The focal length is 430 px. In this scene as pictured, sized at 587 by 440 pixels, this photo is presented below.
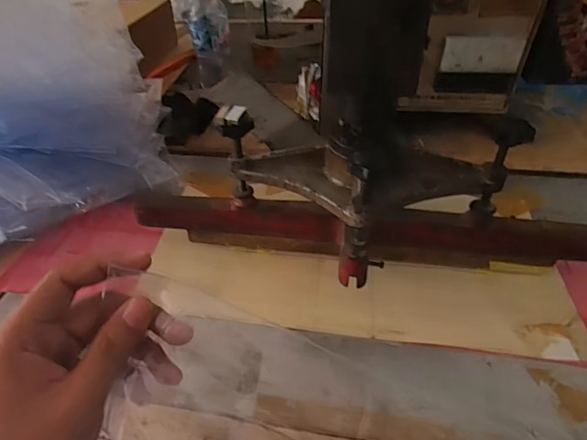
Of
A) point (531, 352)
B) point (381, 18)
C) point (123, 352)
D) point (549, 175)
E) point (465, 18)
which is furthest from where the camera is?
point (549, 175)

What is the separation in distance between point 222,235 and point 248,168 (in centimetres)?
10.6

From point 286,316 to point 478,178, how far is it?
0.749 ft

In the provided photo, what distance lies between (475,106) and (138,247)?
0.518 meters

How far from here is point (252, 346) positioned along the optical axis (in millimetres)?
421

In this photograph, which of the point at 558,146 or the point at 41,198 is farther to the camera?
the point at 558,146

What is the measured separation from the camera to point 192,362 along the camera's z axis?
401mm

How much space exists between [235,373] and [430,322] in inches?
7.67

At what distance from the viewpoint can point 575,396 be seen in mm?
389

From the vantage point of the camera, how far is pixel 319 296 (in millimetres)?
467

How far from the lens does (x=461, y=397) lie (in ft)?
1.265

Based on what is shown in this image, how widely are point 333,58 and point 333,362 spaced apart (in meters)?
0.267

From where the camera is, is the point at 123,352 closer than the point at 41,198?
Yes

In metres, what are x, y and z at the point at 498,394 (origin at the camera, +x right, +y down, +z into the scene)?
(0.171, 0.148, 0.389)

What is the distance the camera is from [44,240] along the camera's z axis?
51.7 centimetres

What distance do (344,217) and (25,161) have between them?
1.361 ft

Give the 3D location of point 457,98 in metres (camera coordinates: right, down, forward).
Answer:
(0.234, -0.177, 0.646)

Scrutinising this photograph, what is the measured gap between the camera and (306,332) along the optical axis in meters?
0.438

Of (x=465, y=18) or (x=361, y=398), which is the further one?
(x=465, y=18)

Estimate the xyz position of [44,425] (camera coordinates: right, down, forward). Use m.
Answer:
(-0.127, 0.105, 0.210)

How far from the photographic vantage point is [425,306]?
17.65 inches

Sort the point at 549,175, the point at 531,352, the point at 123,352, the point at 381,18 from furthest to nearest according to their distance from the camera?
the point at 549,175 → the point at 531,352 → the point at 381,18 → the point at 123,352

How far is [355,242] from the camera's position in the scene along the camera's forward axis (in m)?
0.396
